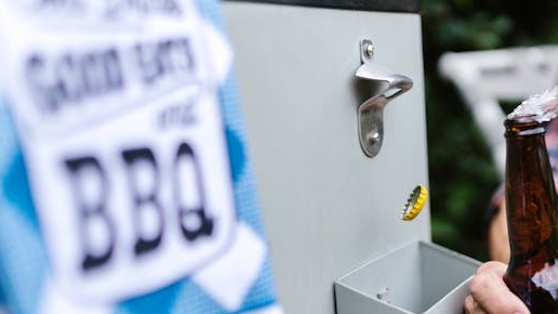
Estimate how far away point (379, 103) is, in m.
0.587
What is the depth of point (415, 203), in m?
0.634
